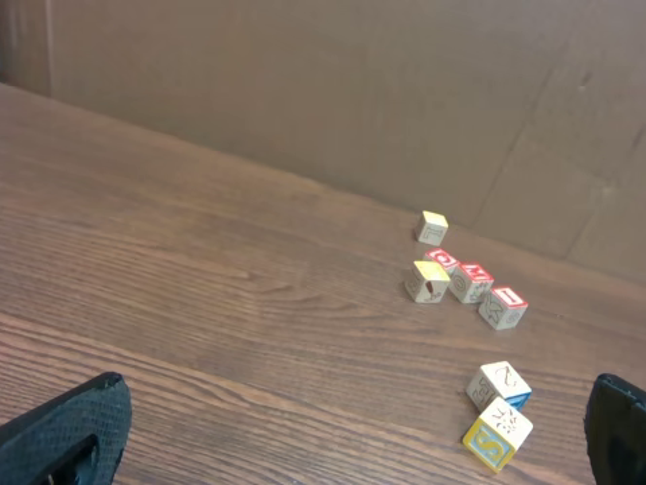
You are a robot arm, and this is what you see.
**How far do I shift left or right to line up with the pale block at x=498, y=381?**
Maybe 11.0 centimeters right.

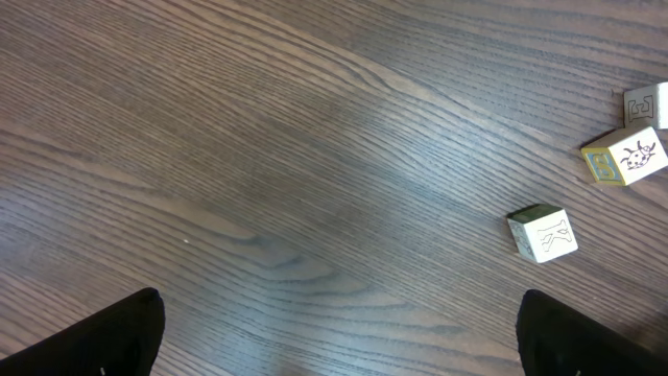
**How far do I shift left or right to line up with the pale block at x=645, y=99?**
Maybe 21.4 centimeters right.

